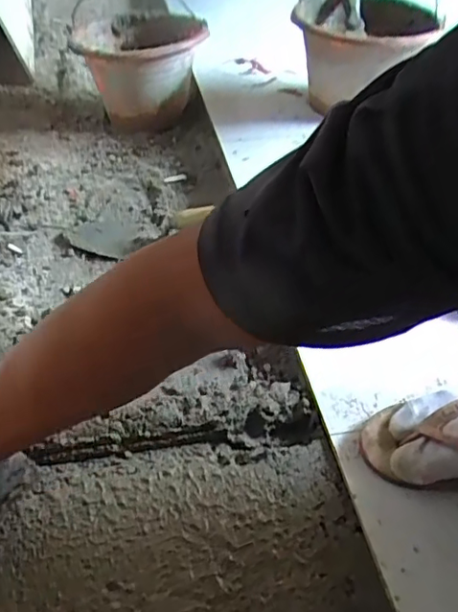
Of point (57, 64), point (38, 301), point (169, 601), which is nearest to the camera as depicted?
point (169, 601)

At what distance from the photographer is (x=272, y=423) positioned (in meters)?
0.624

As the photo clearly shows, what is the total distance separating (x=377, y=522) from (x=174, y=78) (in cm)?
89.5

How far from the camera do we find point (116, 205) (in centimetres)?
97.1

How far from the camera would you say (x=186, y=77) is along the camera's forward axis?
1138 mm

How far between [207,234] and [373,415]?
0.397 m

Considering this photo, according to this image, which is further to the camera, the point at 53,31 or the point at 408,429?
the point at 53,31

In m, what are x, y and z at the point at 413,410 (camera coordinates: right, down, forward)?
(0.189, 0.107, 0.590)

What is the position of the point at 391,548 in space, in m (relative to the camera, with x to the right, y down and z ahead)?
(0.147, 0.219, 0.517)

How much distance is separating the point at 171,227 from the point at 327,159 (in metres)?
0.613

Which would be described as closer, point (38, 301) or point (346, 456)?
point (346, 456)

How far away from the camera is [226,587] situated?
487mm

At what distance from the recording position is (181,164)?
1.056 metres

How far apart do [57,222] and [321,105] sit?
1.845 ft

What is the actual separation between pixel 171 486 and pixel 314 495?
0.140 meters

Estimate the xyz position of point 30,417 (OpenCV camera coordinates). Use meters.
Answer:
(-0.129, 0.072, 0.359)

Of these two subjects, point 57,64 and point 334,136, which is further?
point 57,64

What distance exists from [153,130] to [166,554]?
877 mm

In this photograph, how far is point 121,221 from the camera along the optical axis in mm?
952

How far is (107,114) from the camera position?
118.9cm

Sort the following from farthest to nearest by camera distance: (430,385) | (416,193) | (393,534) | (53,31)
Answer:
(53,31)
(430,385)
(393,534)
(416,193)

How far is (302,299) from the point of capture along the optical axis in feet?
0.843

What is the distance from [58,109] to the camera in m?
1.254
